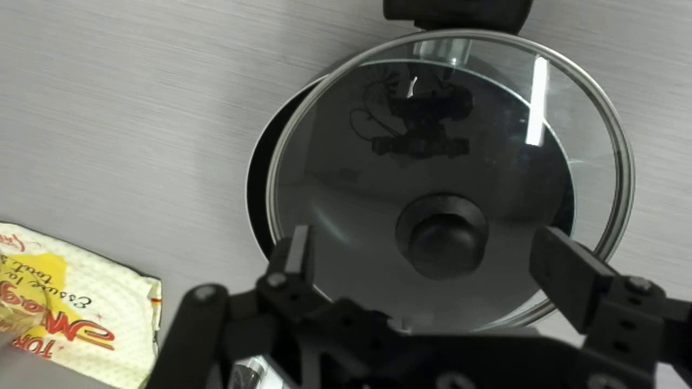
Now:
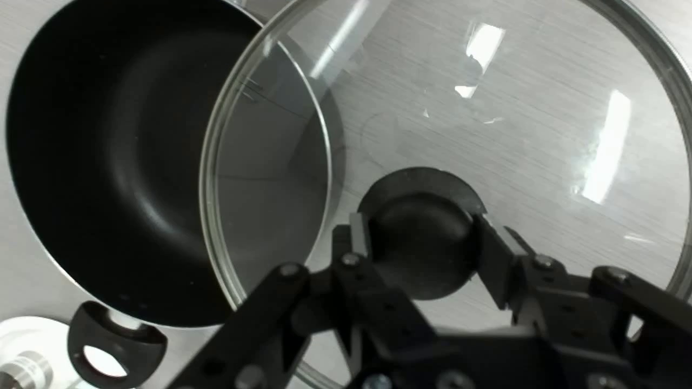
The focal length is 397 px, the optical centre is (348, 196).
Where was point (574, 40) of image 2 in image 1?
out of view
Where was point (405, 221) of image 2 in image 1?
moved
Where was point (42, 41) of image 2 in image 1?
[266, 131]
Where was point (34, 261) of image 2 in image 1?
[238, 279]
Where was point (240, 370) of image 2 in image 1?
on the gripper
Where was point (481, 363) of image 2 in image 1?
on the gripper
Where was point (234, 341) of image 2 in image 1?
on the gripper
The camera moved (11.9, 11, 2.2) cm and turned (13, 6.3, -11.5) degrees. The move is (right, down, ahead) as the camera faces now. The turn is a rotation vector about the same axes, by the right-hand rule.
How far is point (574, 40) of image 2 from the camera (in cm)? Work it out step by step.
In image 1: out of view, so can't triangulate
Depth: about 31.8 cm
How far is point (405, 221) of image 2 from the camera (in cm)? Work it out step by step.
In image 1: it moved, so can't triangulate
Depth: about 15.5 cm
